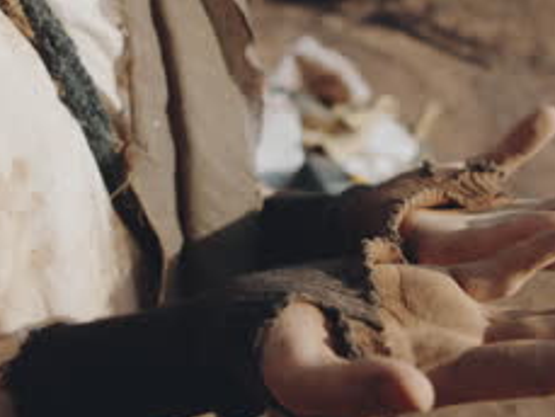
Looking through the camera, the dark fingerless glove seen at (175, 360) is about 385 mm away.
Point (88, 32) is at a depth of 507 mm.
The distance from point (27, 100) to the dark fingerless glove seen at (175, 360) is 136 mm.
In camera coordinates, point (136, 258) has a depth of 517 mm.
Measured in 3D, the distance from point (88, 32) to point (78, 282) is 131 mm.
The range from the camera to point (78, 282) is 463 mm.
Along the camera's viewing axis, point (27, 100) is 435 mm out.
